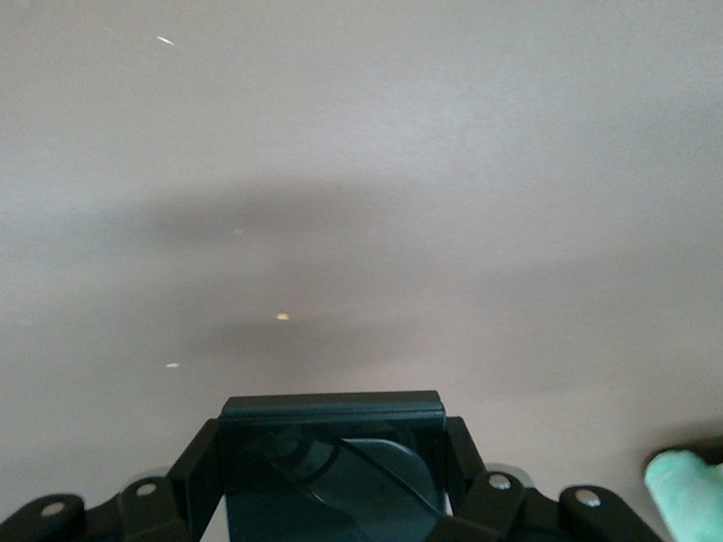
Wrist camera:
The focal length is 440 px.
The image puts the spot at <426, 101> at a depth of 26.4 centimetres.
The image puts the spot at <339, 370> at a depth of 30.3 centimetres.
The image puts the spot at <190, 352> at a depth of 29.7 centimetres.
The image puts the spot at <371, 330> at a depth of 29.7 centimetres.
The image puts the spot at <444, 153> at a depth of 27.1 centimetres.
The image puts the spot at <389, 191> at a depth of 27.6 centimetres.
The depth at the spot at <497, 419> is 31.5 centimetres.
